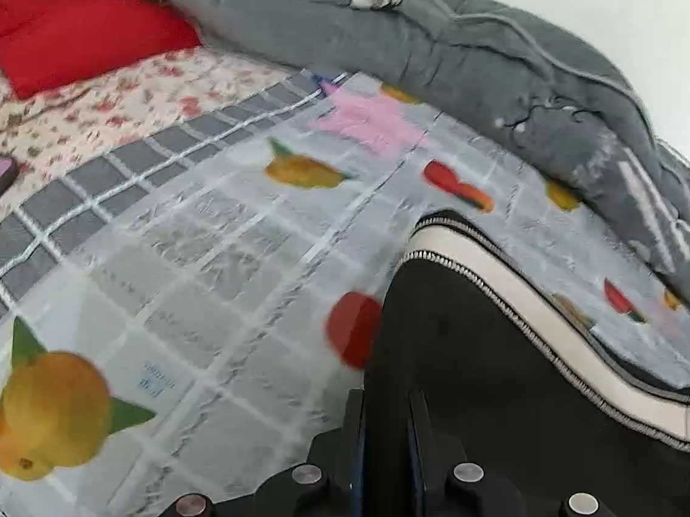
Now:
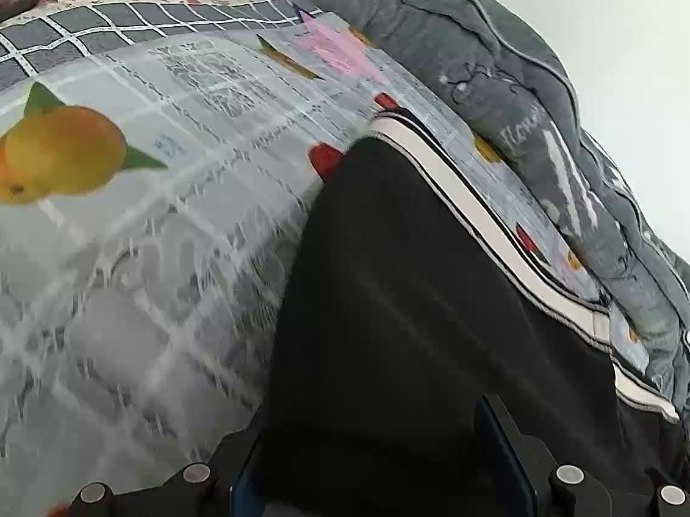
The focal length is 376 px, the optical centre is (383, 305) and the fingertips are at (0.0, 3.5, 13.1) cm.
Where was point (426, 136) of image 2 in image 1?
[479, 239]
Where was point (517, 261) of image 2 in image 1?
[598, 372]
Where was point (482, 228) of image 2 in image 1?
[558, 347]
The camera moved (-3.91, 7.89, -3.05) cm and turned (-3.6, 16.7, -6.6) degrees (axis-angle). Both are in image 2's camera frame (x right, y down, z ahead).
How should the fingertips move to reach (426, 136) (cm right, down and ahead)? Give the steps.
Same point in image 1: (479, 239)
Lens distortion: too large to triangulate
Estimated depth: about 24.9 cm
Right of the camera: about 3.1 cm
Down from the camera: about -12.1 cm
Offset = (right, down, depth) - fingertips = (3.1, -12.1, 24.9) - (0.0, 3.5, 13.1) = (3.1, -15.6, 11.8) cm
Is that point where the fingertips would close? no
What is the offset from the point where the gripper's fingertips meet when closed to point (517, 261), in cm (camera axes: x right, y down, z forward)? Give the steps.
Same point in image 1: (598, 372)
Lens distortion: too large to triangulate
Estimated depth: about 27.3 cm
Right of the camera: about 10.2 cm
Down from the camera: about -3.4 cm
Offset = (right, down, depth) - fingertips = (10.2, -3.4, 27.3) - (0.0, 3.5, 13.1) = (10.2, -6.9, 14.2) cm
Is that point where the fingertips would close? no
